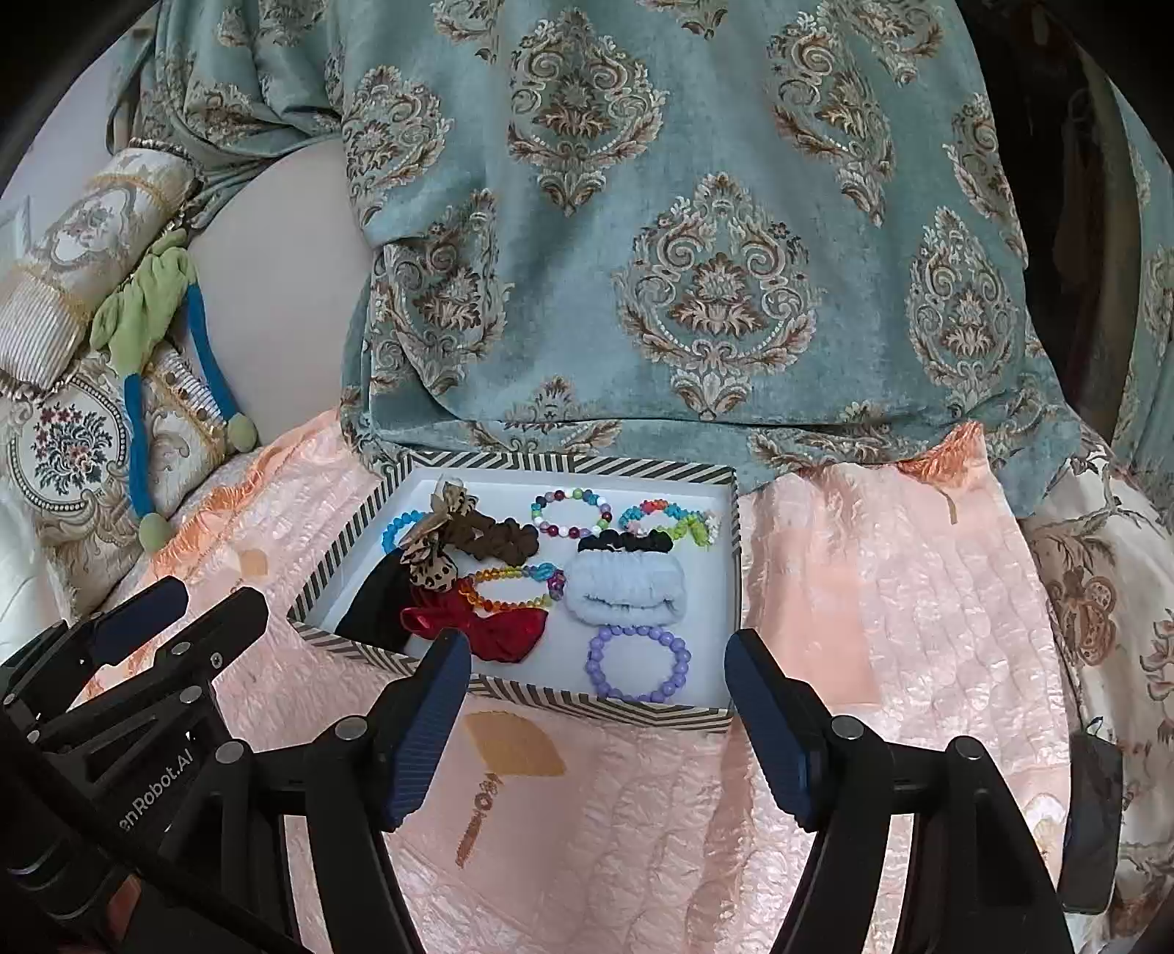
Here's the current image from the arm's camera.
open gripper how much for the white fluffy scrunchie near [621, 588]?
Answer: about 49 mm
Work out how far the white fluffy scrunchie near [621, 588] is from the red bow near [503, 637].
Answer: about 85 mm
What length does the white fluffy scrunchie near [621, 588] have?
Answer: about 78 mm
